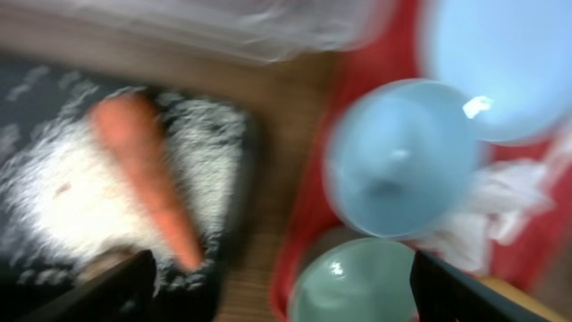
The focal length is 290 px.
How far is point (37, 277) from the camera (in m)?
0.226
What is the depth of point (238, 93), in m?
0.215
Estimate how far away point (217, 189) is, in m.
0.232
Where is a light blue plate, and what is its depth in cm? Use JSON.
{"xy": [402, 157], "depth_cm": 25.4}
